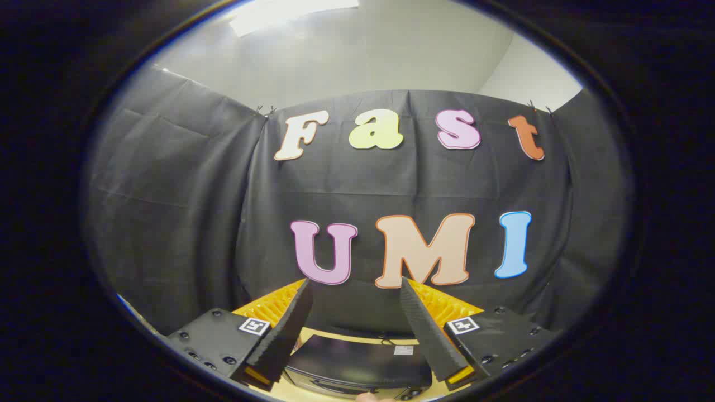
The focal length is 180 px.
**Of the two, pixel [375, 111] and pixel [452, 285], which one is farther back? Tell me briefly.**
Pixel [375, 111] is further.

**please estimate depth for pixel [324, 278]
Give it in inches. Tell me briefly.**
Estimated at 27.9 in.

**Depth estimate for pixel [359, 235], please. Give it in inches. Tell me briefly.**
Somewhere near 27.1 in.

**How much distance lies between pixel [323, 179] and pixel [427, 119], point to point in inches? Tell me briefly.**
Around 21.9 in.

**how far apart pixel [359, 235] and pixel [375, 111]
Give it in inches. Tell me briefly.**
Close to 25.6 in.

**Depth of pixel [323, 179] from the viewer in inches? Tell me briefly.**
30.1 in or so.

